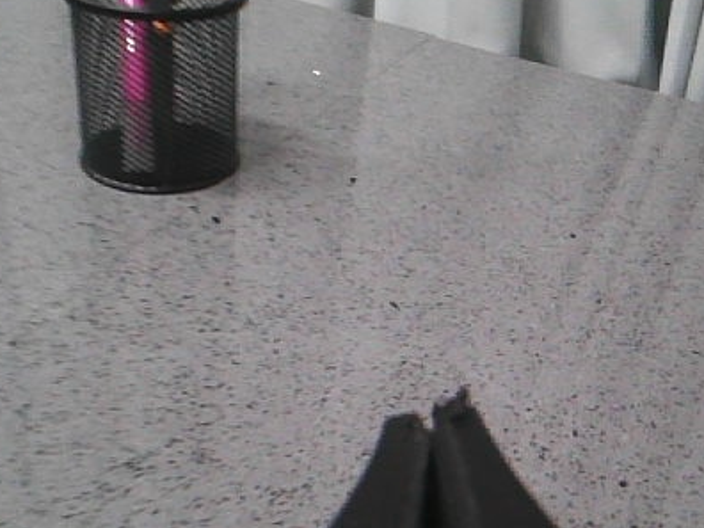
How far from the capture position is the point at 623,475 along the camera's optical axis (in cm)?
30.6

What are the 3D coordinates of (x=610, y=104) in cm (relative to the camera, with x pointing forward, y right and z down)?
(60.4, 18.4, -11.4)

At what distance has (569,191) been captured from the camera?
19.27 inches

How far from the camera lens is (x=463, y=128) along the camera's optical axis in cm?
55.2

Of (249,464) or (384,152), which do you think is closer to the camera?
(249,464)

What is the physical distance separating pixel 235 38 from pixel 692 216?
0.266 meters

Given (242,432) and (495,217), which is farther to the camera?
(495,217)

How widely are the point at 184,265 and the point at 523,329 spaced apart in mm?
153

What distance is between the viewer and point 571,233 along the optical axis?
1.469 ft

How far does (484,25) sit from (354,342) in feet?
1.356

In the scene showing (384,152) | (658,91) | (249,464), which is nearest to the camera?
(249,464)

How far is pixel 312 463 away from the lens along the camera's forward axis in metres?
0.303

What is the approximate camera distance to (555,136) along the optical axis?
0.553 metres

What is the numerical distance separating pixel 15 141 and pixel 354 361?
0.247 meters

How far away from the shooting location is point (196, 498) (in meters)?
0.287

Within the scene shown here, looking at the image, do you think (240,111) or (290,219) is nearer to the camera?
(290,219)

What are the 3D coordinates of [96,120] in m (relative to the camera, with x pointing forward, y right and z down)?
(0.430, -0.121, -0.069)

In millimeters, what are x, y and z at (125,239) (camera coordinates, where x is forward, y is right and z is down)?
(412, -103, -12)

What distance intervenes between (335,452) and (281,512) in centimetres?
3.1

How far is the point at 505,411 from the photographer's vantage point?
33.0 centimetres

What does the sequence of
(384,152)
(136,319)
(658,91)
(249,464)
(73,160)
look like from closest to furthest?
1. (249,464)
2. (136,319)
3. (73,160)
4. (384,152)
5. (658,91)

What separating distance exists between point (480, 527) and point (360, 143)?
1.473 ft

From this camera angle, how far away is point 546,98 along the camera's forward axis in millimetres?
604
